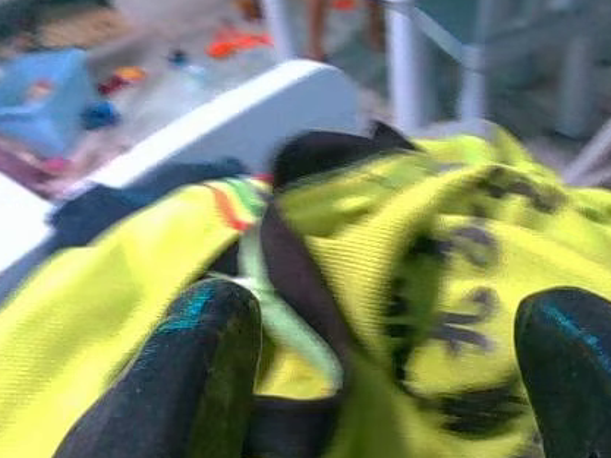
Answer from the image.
- Given the spot at (481, 243) and the spot at (245, 199), return the one closer to the camera.
- the spot at (481, 243)
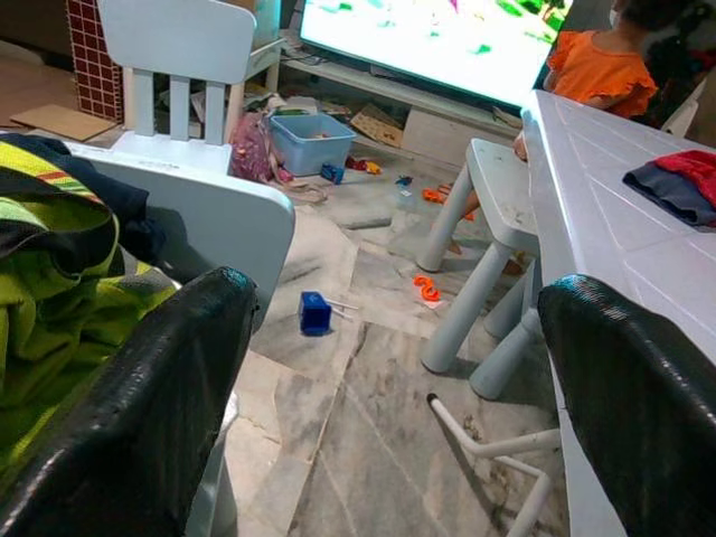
- Given the spot at (375, 373) and the spot at (594, 257), return the one closer to the camera.
- the spot at (594, 257)
